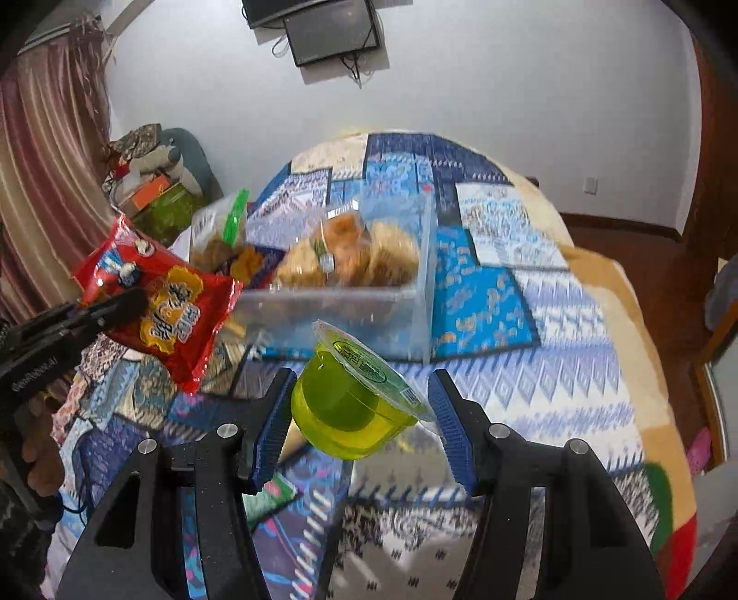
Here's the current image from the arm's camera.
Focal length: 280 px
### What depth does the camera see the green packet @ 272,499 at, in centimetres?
14.9 cm

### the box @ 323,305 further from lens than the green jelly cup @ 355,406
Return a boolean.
True

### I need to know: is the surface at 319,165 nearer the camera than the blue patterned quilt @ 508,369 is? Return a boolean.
False

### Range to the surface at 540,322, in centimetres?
20.5 cm

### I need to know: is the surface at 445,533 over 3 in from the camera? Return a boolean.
True

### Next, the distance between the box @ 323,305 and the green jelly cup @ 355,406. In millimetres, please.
109 mm

